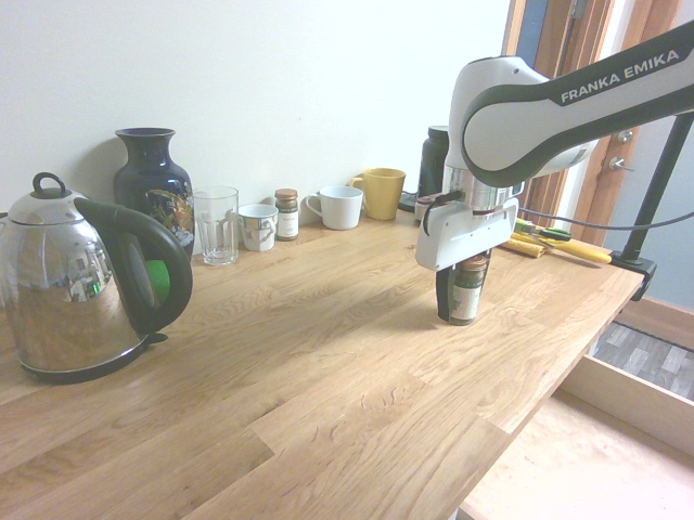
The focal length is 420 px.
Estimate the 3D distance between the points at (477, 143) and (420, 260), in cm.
18.4
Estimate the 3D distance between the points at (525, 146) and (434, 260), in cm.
18.9
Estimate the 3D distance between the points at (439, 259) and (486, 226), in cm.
10.6
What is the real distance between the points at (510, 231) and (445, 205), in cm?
16.7
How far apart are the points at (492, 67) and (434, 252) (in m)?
0.227
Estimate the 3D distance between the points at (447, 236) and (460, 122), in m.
0.142
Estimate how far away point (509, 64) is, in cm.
48.5
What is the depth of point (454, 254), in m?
0.563
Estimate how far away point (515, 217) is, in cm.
64.0
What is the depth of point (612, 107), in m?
0.345
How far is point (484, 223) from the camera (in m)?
0.596
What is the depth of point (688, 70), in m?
0.311
